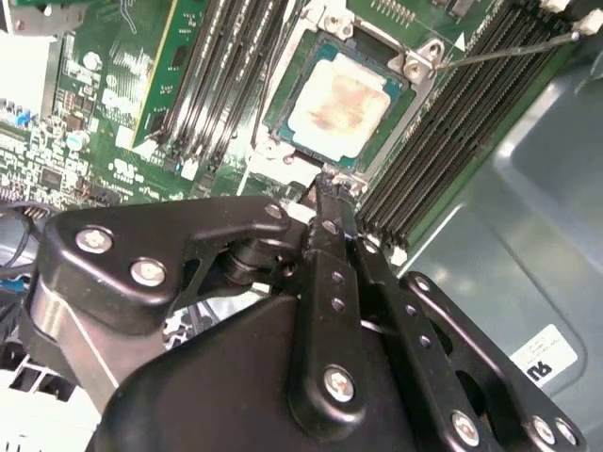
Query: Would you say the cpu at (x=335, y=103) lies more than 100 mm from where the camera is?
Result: Yes.
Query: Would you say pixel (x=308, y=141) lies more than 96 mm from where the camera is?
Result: Yes.
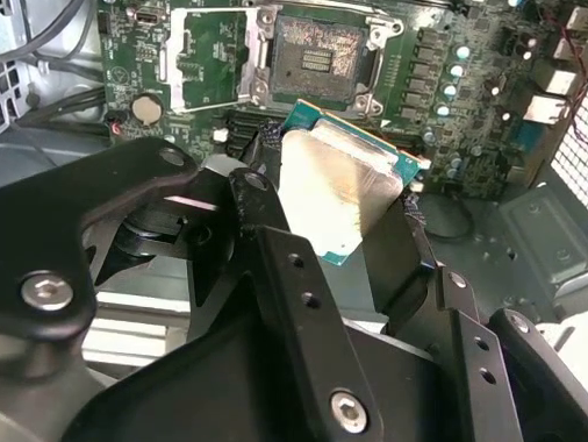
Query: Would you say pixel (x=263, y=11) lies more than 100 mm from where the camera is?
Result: Yes.
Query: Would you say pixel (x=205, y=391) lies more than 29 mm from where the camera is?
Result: Yes.
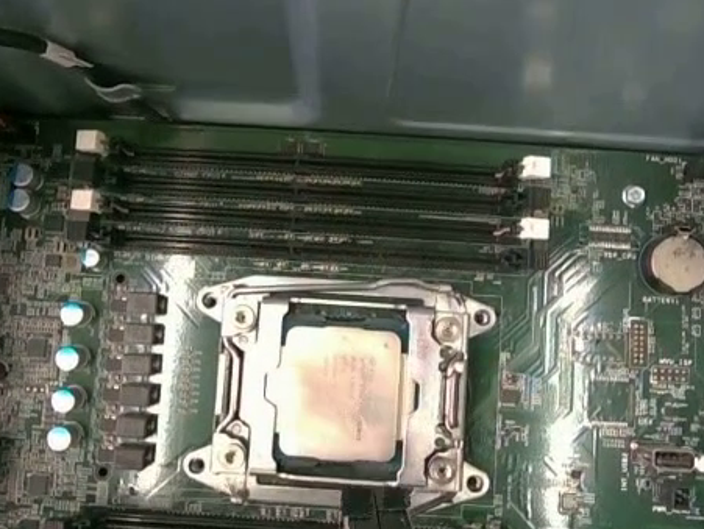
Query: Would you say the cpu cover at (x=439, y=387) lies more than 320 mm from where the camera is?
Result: No.
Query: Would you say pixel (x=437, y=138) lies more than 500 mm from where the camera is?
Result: No.
